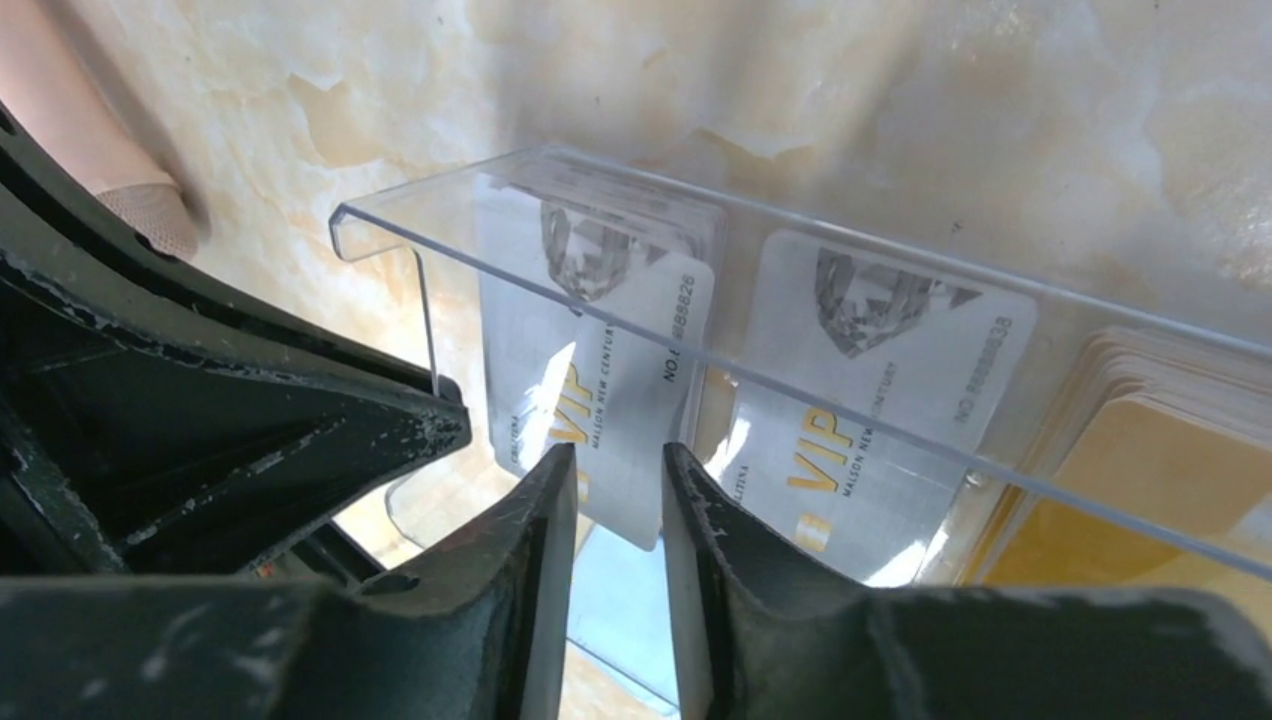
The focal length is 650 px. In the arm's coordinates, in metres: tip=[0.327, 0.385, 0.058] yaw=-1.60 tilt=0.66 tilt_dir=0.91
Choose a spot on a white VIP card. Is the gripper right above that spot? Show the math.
White VIP card: pixel (899, 338)
Spot straight below the gripper: (635, 438)
Offset right in the picture ≈ 0.050 m
Offset up in the picture ≈ 0.030 m
Picture right, in the arm's axes = (cos(yaw), sin(yaw)) = (cos(-1.60), sin(-1.60)) = (-0.029, -1.000)
Picture up, in the arm's axes = (-sin(yaw), cos(yaw)) = (1.000, -0.029)
Move = offset right × picture right + offset up × picture up = 0.050 × (-0.029, -1.000) + 0.030 × (1.000, -0.029) = (0.029, -0.051) m
New position = tip + move = (0.327, 0.385) + (0.029, -0.051) = (0.356, 0.334) m
Distance to move = √(0.029² + (-0.051)²) = 0.059 m
Lined up (within 0.02 m)? 0.059 ≥ 0.02, so no
